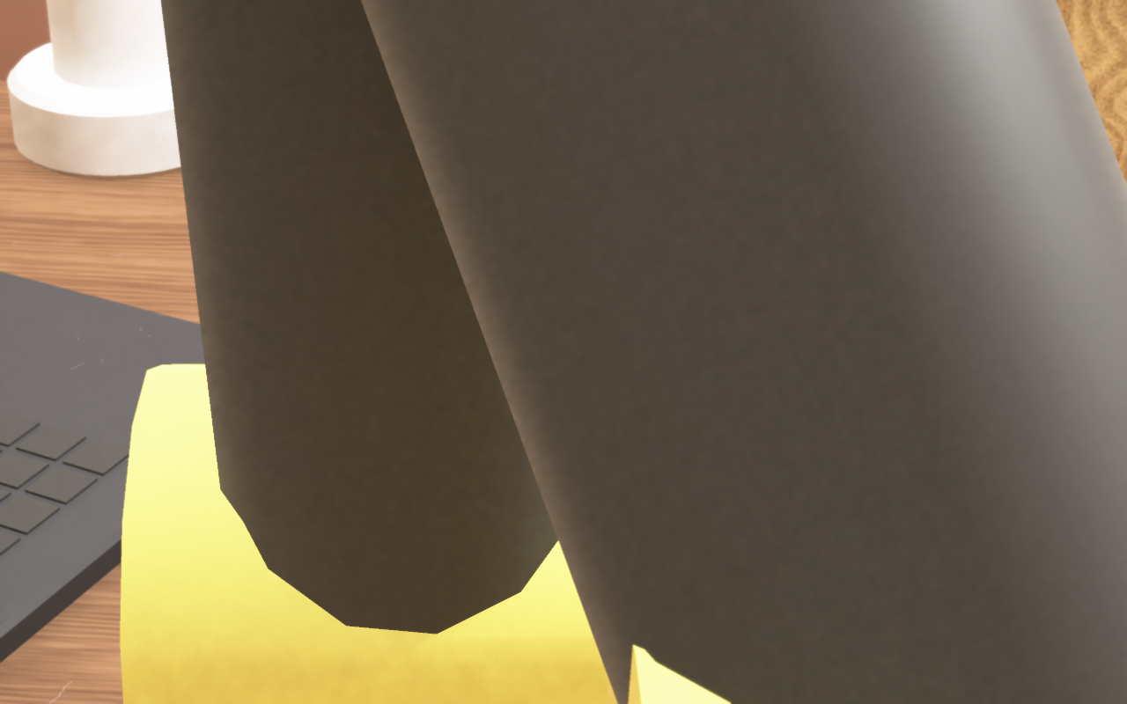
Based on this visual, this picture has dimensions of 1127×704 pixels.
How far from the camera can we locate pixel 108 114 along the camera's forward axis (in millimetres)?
881

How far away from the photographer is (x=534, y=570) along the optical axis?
0.402 m

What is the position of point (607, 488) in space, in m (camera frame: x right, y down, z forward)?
(0.005, 0.015, 0.229)

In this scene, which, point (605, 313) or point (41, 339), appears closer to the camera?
point (605, 313)

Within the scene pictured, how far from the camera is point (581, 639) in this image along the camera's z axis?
40.1 centimetres

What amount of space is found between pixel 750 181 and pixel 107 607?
1.480 feet

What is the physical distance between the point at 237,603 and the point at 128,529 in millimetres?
25

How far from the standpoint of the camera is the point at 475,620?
15.77 inches

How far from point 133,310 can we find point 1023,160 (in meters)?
0.585

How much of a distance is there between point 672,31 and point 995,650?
0.234 feet

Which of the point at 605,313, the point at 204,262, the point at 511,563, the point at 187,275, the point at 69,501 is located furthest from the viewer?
the point at 187,275

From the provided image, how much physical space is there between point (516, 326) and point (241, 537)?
17.8cm

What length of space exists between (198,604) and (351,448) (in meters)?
0.055

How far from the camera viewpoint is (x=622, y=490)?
0.228 m

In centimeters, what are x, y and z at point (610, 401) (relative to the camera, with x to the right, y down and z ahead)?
(0.5, 0.5, 22.6)

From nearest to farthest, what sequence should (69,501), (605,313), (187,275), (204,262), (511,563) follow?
1. (605,313)
2. (204,262)
3. (511,563)
4. (69,501)
5. (187,275)

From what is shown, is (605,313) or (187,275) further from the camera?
(187,275)

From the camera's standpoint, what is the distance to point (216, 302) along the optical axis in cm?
36.6

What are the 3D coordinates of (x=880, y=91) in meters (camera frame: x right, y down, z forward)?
(0.033, -0.027, 0.217)

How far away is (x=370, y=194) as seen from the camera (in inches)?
12.96

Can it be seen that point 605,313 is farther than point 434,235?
No

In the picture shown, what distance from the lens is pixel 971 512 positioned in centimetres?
21.3

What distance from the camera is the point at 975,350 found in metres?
0.215
